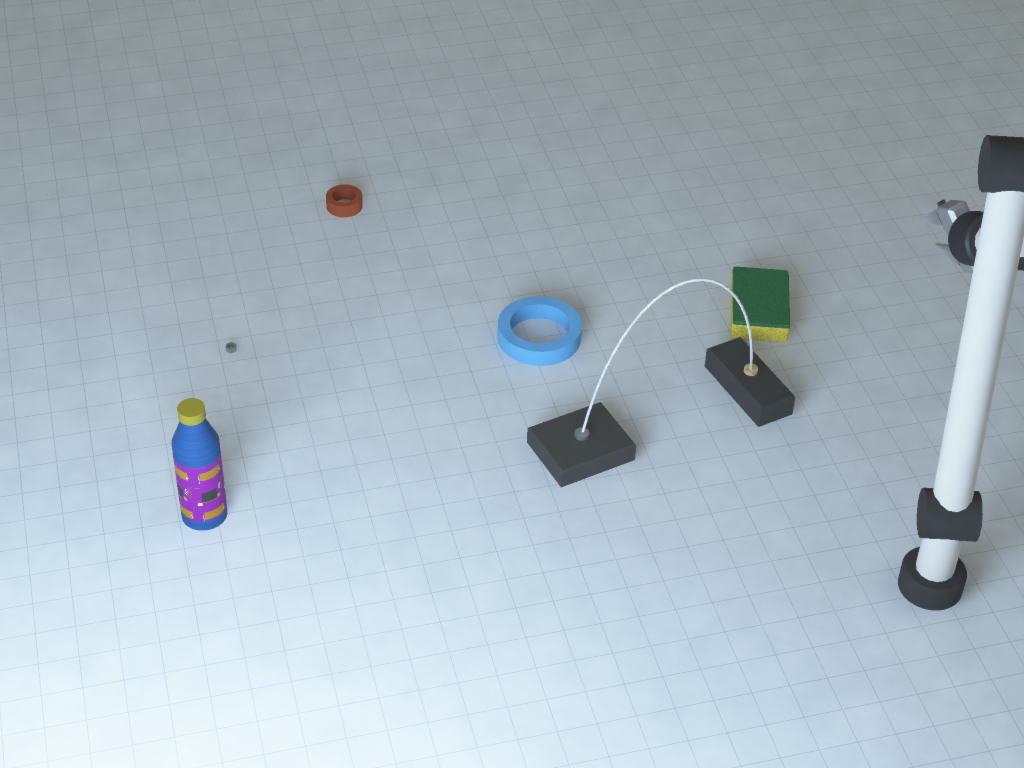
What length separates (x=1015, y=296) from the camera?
97.57 inches

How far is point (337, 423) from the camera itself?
2.271m

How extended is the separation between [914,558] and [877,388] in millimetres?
317

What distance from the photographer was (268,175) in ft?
8.635

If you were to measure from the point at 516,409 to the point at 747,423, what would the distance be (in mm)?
283

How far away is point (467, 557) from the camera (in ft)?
6.946

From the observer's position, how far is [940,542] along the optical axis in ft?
6.629

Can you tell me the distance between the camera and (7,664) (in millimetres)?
1990

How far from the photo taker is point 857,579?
2.108m

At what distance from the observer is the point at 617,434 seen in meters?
2.228

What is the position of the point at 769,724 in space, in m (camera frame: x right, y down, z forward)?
(0.269, 0.356, 1.957)

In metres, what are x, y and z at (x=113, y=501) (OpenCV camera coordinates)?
(-0.462, 0.136, 2.167)

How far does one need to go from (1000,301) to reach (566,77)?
1113 mm

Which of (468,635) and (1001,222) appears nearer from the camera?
(1001,222)

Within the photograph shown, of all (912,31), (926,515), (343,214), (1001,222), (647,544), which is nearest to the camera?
(1001,222)

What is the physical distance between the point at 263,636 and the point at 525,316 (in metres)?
0.602

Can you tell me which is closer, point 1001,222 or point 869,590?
point 1001,222

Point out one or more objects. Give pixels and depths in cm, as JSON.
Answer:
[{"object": "sponge", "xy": [760, 303], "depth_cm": 240.9}, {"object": "bottle", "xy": [198, 468], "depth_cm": 206.8}]
